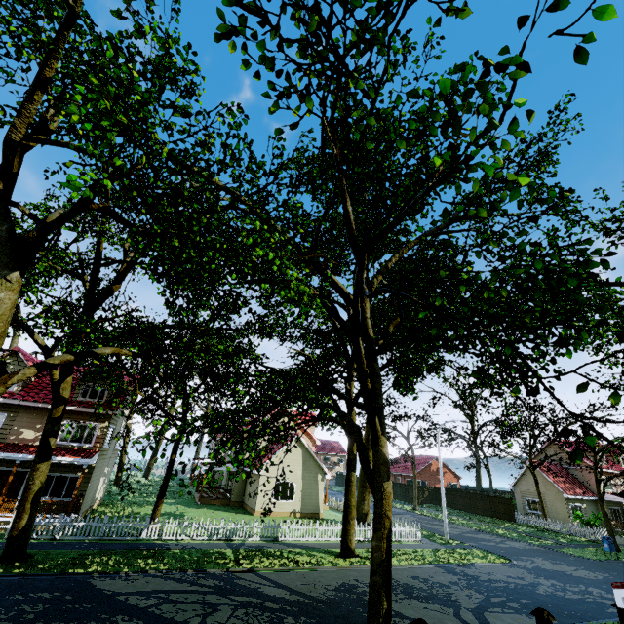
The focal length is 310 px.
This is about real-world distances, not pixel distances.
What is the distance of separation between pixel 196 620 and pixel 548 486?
41860 mm

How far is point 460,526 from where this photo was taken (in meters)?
31.2

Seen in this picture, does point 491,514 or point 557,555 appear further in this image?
point 491,514

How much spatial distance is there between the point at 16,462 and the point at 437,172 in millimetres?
24143

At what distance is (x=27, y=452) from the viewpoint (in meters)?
17.3

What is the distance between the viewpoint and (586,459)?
37.1m

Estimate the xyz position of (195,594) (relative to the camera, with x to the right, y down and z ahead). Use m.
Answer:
(-4.18, 10.14, 11.20)

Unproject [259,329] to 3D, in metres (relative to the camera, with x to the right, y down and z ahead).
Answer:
(-3.66, 1.20, 21.91)

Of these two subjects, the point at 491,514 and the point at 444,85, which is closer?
the point at 444,85

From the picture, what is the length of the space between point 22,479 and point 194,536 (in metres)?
10.8

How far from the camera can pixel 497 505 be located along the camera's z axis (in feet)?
121

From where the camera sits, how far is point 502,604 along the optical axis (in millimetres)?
12812

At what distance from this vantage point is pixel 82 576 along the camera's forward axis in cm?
1187

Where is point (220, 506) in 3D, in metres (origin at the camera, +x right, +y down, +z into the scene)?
(-8.29, 17.69, 28.38)

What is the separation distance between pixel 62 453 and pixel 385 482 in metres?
19.2

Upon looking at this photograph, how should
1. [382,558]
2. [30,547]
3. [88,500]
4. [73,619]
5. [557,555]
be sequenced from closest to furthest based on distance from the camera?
[382,558] → [73,619] → [30,547] → [88,500] → [557,555]

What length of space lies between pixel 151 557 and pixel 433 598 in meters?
12.4

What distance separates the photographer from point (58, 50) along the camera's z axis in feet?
23.0

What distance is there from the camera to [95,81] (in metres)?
5.48

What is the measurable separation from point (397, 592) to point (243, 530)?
10923 mm

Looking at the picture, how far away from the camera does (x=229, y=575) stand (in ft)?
43.3

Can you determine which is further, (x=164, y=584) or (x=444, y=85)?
(x=164, y=584)

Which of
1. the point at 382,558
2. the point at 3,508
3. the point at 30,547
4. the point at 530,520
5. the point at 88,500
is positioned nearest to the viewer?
the point at 382,558
